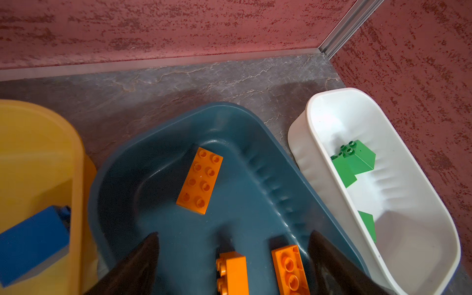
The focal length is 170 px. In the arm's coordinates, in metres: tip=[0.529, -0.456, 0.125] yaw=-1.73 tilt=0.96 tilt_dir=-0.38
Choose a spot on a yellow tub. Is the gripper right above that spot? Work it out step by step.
Yellow tub: at (48, 171)
Where the gripper would land: (205, 238)
Gap right in the image ≈ -0.154 m
Gap up in the image ≈ 0.054 m
Image right, in the arm's axes = (cos(yaw), sin(yaw)) = (cos(-1.73), sin(-1.73)) = (-0.159, -0.987)
Image up, in the arm's axes = (-sin(yaw), cos(yaw)) = (0.987, -0.159)
Move = gap right · image right + gap up · image up = -0.154 · (-0.159, -0.987) + 0.054 · (0.987, -0.159) = (0.078, 0.143) m
Target = tip + move = (0.529, -0.456) + (0.078, 0.143) = (0.607, -0.313) m
Length of the move = √(0.078² + 0.143²) = 0.163 m
Lined up (within 0.02 m)? 0.163 ≥ 0.02, so no
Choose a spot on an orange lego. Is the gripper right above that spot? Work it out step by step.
Orange lego: at (197, 188)
Where the gripper would land: (205, 238)
Gap right in the image ≈ -0.015 m
Gap up in the image ≈ 0.045 m
Image right, in the arm's axes = (cos(yaw), sin(yaw)) = (cos(-1.73), sin(-1.73)) = (-0.159, -0.987)
Image up, in the arm's axes = (-sin(yaw), cos(yaw)) = (0.987, -0.159)
Move = gap right · image right + gap up · image up = -0.015 · (-0.159, -0.987) + 0.045 · (0.987, -0.159) = (0.047, 0.008) m
Target = tip + move = (0.529, -0.456) + (0.047, 0.008) = (0.576, -0.448) m
Length of the move = √(0.047² + 0.008²) = 0.048 m
Lined up (within 0.02 m)? 0.048 ≥ 0.02, so no
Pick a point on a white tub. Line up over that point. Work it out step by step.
White tub: at (412, 260)
Where the gripper would land: (205, 238)
Gap right in the image ≈ 0.272 m
Gap up in the image ≈ -0.027 m
Image right, in the arm's axes = (cos(yaw), sin(yaw)) = (cos(-1.73), sin(-1.73)) = (-0.159, -0.987)
Image up, in the arm's axes = (-sin(yaw), cos(yaw)) = (0.987, -0.159)
Move = gap right · image right + gap up · image up = 0.272 · (-0.159, -0.987) + (-0.027) · (0.987, -0.159) = (-0.070, -0.264) m
Target = tip + move = (0.529, -0.456) + (-0.070, -0.264) = (0.459, -0.720) m
Length of the move = √((-0.070)² + (-0.264)²) = 0.273 m
Lined up before moving (within 0.02 m)? 0.273 ≥ 0.02, so no
